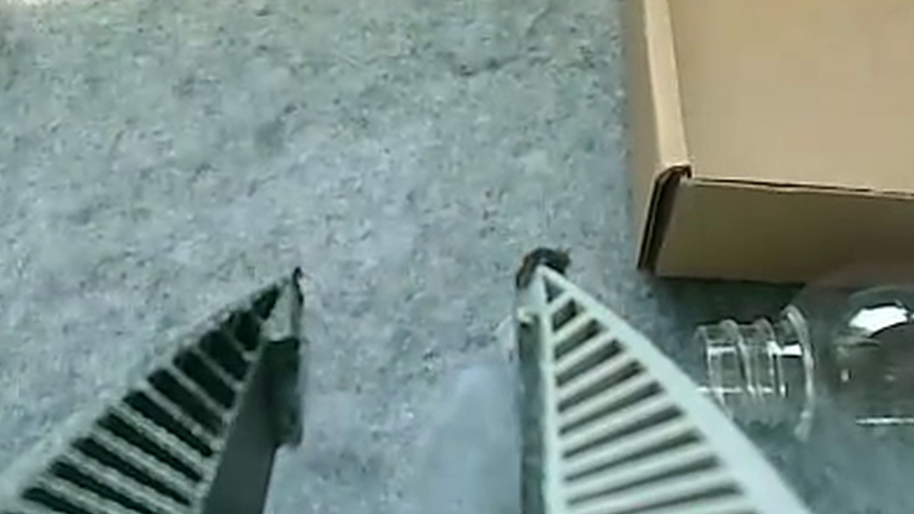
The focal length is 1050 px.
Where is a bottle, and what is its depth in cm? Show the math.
Pixel: (889, 353)
Edges: (888, 286), (888, 424)
Size in the image = 424 - 286 = 138 px
Real size ≈ 2.6 cm
Distance = focal length × real size / size in the image = 1050 × 2.6 / 138 = 19.8 cm
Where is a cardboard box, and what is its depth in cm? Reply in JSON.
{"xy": [854, 15], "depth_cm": 26.3}
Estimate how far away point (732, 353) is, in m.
0.198
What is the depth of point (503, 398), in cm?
22.1
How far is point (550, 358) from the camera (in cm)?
11.6
